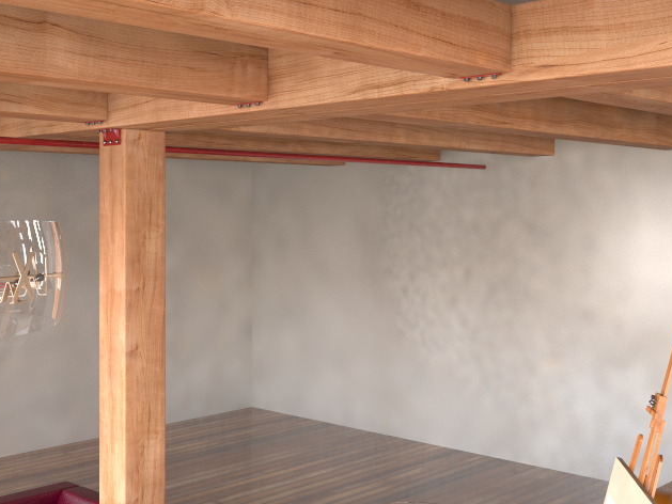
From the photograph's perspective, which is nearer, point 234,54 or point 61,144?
point 234,54

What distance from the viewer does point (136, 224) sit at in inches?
233

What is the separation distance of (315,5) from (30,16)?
4.87 feet

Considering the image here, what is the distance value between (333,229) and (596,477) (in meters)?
4.29

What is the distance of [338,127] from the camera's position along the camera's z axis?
7.11 metres

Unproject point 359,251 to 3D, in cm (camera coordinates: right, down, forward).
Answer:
(28, -1, 1120)

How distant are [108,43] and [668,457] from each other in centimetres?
655

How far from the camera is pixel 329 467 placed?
967 centimetres

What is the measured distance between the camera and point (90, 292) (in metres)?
11.0

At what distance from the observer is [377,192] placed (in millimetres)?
10960

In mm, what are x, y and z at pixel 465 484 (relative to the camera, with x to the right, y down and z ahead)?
(1221, 2184, 8962)

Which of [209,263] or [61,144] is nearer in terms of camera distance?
[61,144]

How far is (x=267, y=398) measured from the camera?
40.9 ft

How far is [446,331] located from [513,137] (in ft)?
8.35

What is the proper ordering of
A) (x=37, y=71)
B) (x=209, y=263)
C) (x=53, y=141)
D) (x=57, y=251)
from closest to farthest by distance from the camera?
(x=57, y=251) → (x=37, y=71) → (x=53, y=141) → (x=209, y=263)

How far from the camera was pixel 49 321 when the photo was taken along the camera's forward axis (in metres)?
2.20

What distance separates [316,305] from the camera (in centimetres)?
1175

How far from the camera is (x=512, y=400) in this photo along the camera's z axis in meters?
9.71

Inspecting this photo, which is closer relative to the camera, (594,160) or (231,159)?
(594,160)

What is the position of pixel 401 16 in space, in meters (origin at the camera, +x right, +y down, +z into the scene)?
(0.22, -0.81, 3.20)

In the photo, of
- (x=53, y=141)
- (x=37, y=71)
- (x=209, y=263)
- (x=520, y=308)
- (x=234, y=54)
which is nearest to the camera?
(x=37, y=71)

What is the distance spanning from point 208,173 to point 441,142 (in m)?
4.81

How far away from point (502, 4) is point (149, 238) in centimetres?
311
